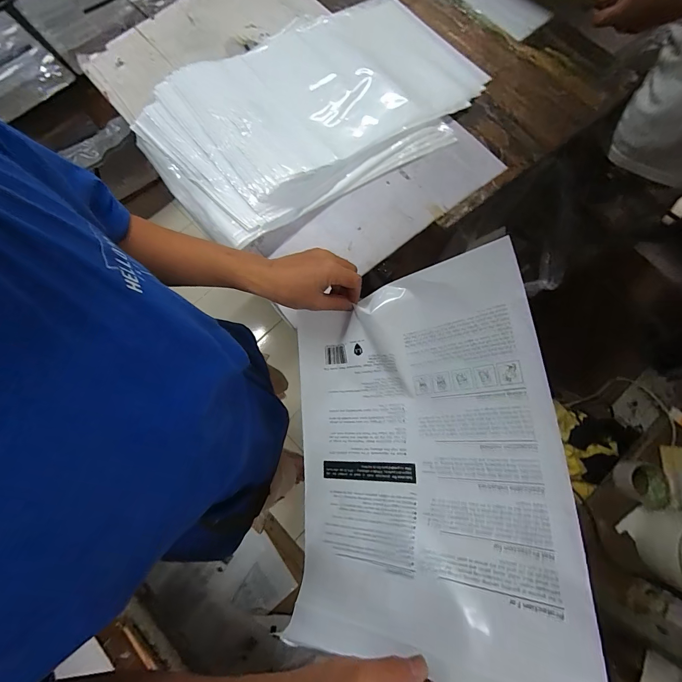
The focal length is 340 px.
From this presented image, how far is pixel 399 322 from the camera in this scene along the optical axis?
425 millimetres

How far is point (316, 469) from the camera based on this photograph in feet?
1.494

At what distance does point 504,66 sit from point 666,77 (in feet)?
0.939

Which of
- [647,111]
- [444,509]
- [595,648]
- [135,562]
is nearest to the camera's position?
[135,562]

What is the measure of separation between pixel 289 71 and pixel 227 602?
1.407m

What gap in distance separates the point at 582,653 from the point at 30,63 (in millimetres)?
1961

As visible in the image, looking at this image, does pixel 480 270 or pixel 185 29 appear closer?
pixel 480 270

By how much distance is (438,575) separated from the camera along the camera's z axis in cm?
34.4

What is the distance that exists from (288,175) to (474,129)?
1.206 ft

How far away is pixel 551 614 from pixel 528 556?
1.53 inches

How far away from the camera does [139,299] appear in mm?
243

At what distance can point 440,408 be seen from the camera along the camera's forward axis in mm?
394

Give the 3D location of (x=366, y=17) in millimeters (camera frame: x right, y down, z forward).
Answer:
(51, -658, 677)

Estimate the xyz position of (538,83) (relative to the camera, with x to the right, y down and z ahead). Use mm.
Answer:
(382, -503, 662)

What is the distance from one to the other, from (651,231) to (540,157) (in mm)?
1305

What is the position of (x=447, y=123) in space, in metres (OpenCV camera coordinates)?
(0.193, -0.400, 0.621)

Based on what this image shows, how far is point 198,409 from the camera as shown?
288 mm

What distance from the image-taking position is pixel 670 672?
0.778m

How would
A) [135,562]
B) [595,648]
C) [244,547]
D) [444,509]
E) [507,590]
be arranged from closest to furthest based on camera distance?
[135,562]
[595,648]
[507,590]
[444,509]
[244,547]

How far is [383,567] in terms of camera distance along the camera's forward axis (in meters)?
0.382

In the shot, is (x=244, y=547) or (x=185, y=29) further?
(x=244, y=547)

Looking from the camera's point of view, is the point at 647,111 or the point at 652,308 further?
the point at 652,308

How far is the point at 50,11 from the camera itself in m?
1.210
